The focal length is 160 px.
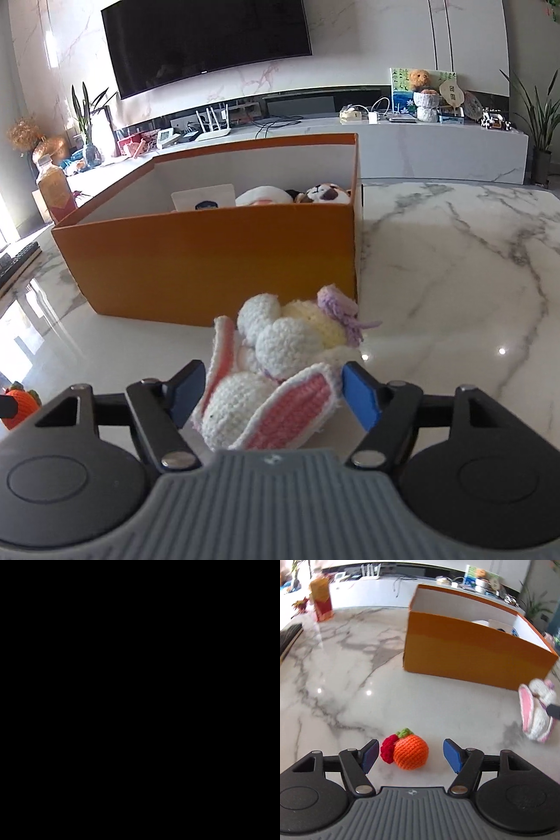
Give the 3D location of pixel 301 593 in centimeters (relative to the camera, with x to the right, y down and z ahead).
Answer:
(-132.7, -122.9, 116.9)

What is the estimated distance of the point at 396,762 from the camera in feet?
0.56

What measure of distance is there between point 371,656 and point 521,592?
88.61 inches

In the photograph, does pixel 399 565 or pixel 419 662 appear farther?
pixel 399 565

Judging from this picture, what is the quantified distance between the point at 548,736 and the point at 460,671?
19.5 centimetres

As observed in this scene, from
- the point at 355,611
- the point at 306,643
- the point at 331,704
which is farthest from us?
the point at 355,611

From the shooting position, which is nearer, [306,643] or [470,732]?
[470,732]

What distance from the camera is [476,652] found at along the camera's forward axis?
24.5 centimetres

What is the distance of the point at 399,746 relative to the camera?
0.548 ft

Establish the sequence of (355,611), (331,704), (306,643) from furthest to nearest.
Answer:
(355,611), (306,643), (331,704)

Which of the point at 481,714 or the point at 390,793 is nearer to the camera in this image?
the point at 390,793

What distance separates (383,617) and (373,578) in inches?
54.09

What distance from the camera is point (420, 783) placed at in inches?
6.99

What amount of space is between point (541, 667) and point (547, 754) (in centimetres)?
16.6

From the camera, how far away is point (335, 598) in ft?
4.40

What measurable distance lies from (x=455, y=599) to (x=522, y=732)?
34.5 centimetres

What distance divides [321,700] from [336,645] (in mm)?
156

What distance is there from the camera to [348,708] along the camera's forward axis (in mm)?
226

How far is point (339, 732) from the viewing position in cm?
20.0

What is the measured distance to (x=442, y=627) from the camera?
0.22 m

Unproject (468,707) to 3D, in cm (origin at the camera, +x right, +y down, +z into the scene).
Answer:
(8.0, 1.1, 26.1)

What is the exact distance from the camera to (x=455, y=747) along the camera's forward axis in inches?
4.54

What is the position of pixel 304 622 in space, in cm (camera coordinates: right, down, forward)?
(-38.0, -26.4, 38.9)
